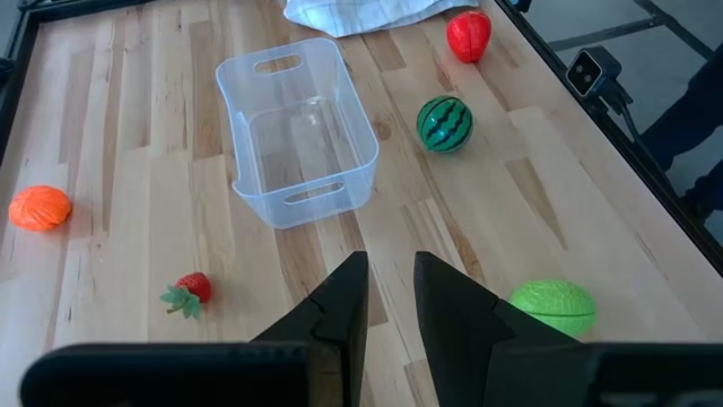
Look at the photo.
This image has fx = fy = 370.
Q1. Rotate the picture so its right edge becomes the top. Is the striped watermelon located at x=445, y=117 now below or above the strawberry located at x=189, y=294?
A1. above

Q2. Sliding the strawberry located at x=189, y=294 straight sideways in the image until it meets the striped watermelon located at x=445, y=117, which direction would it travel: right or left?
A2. right

